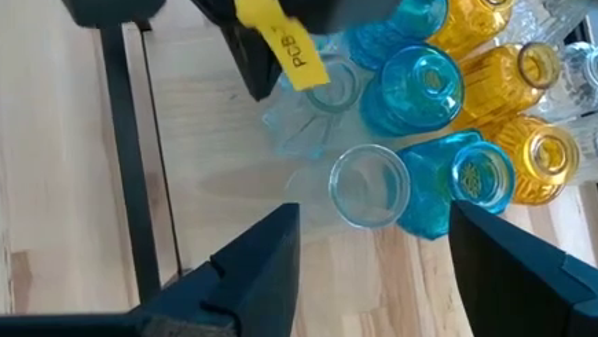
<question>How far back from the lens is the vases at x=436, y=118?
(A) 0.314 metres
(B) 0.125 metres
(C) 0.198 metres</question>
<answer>A</answer>
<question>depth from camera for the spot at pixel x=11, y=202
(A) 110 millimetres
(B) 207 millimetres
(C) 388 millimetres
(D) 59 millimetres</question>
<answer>C</answer>
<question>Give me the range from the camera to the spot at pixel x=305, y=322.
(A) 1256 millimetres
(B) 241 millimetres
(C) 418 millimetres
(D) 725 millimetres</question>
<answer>C</answer>
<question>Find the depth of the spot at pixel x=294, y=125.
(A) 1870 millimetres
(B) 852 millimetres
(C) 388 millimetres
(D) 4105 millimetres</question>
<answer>C</answer>
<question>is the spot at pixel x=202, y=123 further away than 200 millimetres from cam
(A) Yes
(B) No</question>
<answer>A</answer>
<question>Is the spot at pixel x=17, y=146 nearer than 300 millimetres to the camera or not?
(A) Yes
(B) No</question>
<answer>B</answer>
